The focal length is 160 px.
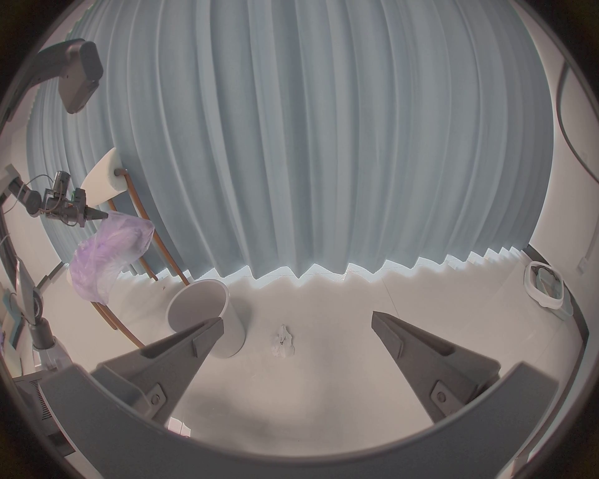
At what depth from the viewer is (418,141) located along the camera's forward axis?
450 mm

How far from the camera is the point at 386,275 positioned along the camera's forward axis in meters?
0.857

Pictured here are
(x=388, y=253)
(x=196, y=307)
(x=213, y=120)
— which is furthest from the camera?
(x=388, y=253)

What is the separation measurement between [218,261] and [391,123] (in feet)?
3.333

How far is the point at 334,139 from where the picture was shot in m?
0.484

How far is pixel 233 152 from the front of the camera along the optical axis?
1.711 ft

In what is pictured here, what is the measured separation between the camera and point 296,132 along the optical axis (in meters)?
0.483

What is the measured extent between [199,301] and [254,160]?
60.8cm

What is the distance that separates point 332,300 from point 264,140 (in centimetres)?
76.5

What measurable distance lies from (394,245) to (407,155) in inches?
18.31

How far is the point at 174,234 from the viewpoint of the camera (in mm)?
771

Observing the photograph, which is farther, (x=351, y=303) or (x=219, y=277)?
(x=219, y=277)

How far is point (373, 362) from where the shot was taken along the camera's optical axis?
1.568 feet

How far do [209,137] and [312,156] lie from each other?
0.438 m

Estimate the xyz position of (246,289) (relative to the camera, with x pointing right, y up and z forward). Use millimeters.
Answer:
(-294, -279, 862)

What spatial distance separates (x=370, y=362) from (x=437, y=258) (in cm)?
74.7

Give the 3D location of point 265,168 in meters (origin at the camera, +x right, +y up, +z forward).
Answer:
(-0.138, 0.295, 0.619)

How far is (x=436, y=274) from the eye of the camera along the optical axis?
2.607ft

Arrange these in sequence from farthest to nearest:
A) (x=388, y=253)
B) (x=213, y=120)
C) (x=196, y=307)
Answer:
(x=388, y=253)
(x=196, y=307)
(x=213, y=120)

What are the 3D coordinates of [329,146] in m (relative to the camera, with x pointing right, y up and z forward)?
(0.106, 0.322, 0.502)

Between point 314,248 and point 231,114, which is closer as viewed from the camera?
point 231,114

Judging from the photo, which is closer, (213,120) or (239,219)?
(213,120)

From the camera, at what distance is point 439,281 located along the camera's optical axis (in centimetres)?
73.8
